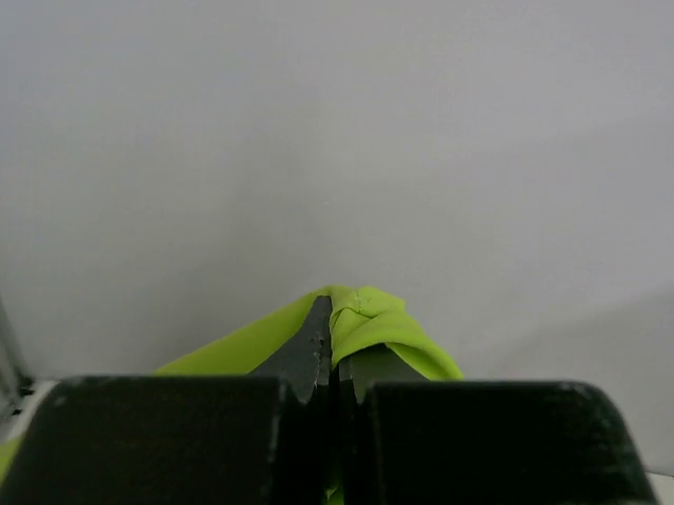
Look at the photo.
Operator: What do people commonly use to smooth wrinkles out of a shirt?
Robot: An iron.
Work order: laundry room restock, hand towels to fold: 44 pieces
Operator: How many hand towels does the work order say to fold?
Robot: The work order says to fold 44 hand towels.
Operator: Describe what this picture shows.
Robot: A dark two-fingered gripper is holding a piece of yellow-green cloth in front of a plain, pale grey background.
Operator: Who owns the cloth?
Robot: Can't tell from the photo.
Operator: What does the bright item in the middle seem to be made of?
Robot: It seems to be made of soft fabric.
Operator: Is the surface at 217,457 less than 1.7 centimetres out from the lens?
Robot: No.
Operator: Measure how far the spot at 364,316 and the surface at 26,211 are from each other. Give it in cm.
Robot: Approx. 41.2 centimetres.
Operator: Could you estimate how far the surface at 508,29 is from the camera (cm)?
Robot: Approx. 27.6 centimetres.
